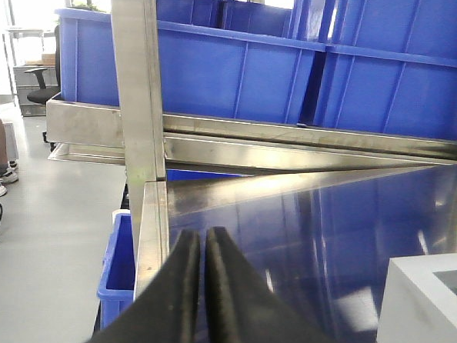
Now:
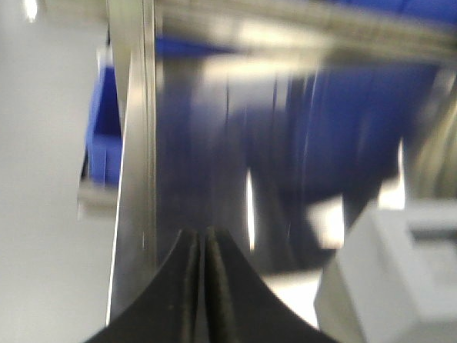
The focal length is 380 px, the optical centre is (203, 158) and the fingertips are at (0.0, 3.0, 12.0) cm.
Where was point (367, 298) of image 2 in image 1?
out of view
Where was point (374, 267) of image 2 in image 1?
[414, 324]
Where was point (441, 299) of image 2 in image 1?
out of view
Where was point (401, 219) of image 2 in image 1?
[426, 268]
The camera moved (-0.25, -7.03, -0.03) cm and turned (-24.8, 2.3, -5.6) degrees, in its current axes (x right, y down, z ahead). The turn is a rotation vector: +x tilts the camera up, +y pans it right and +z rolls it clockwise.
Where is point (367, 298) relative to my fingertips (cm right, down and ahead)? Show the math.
In image 1: out of view, so can't triangulate
Depth ≈ 29.1 cm
Right of the camera ≈ 12.3 cm
Down from the camera ≈ 10.7 cm
From the fingertips = (right, down, depth) - fingertips = (12.3, 10.7, 29.1) - (0.0, 3.0, 12.0) = (12.3, 7.7, 17.1) cm
Between the fingers? no
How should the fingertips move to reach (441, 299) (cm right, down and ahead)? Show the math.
In image 1: out of view, so can't triangulate
Depth ≈ 24.1 cm
Right of the camera ≈ 14.9 cm
Down from the camera ≈ 8.9 cm
From the fingertips = (right, down, depth) - fingertips = (14.9, 8.9, 24.1) - (0.0, 3.0, 12.0) = (14.9, 5.9, 12.1) cm
Between the fingers? no
